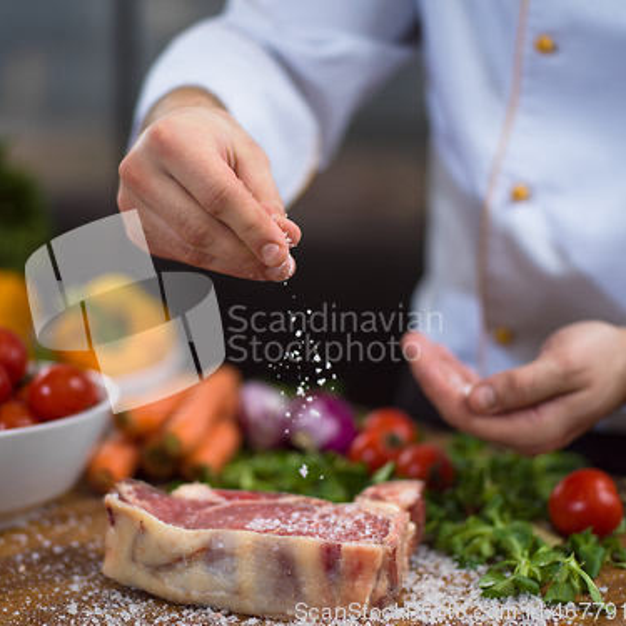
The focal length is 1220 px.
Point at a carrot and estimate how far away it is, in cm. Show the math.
Location: (202, 411)
Edge pixels: (167, 453), (236, 368)
Size in the image = √((236 - 167)² + (453 - 368)²) = 109 px
True size ≈ 8.5 cm
Distance from the camera = focal length × true size / size in the image = 1220 × 8.5 / 109 = 95.1 cm
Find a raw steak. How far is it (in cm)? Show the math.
Location: (262, 548)
Edge pixels: (109, 541), (413, 548)
Size in the image = √((413 - 109)² + (548 - 541)²) = 304 px
True size ≈ 17.3 cm
Distance from the camera = focal length × true size / size in the image = 1220 × 17.3 / 304 = 69.4 cm
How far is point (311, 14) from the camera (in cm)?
95.8
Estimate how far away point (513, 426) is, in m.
0.778
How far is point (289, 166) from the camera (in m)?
0.909
